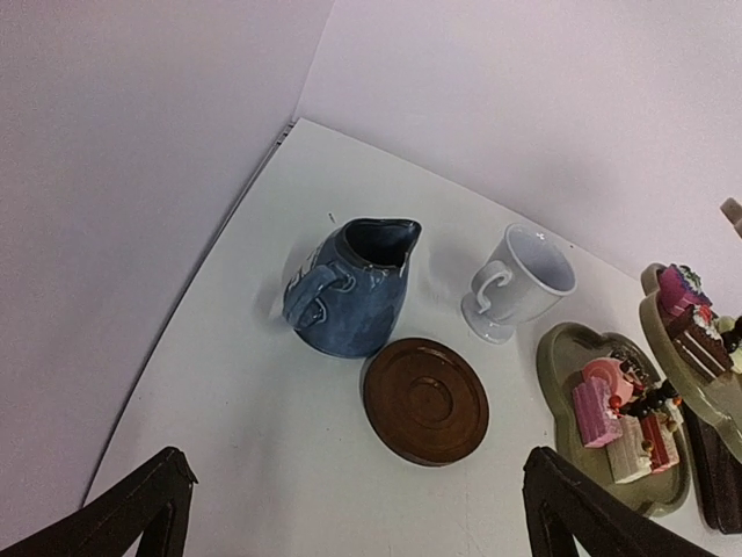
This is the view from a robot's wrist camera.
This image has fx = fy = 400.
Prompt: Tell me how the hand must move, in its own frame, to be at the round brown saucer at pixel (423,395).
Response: 5.1 cm to the right; 13.0 cm down; 16.9 cm forward

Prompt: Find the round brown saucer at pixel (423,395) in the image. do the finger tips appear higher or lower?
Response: lower

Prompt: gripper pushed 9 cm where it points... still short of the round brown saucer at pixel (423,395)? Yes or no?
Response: yes

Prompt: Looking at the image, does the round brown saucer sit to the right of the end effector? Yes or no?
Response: yes

